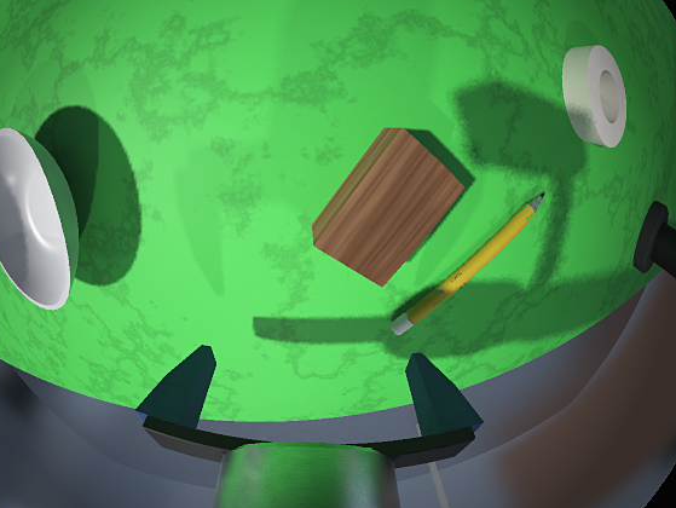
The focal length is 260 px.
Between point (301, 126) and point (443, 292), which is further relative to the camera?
point (443, 292)

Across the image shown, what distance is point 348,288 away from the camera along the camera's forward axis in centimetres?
12.4

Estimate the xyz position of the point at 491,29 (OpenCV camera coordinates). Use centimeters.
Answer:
(7.3, -10.0, 7.3)

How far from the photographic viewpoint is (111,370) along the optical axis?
14.2cm

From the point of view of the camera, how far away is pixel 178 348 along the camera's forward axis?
0.436 feet

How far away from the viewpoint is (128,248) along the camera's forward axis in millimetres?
100

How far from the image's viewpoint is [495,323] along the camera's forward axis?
0.510 ft

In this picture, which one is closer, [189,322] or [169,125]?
[169,125]

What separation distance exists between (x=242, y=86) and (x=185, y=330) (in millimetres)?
128

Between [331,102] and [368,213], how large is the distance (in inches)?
1.74

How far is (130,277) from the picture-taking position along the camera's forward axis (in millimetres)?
107

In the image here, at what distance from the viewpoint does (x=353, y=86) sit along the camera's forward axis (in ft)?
0.28

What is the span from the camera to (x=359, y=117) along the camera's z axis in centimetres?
9.0

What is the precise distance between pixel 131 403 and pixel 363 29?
0.32 m

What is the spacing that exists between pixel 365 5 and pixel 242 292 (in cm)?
13.7

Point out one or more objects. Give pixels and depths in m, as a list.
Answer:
- pen [467,267]: 0.121 m
- block [386,206]: 0.086 m
- bowl [35,218]: 0.077 m

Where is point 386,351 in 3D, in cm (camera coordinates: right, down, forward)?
(3.0, 5.9, 15.0)
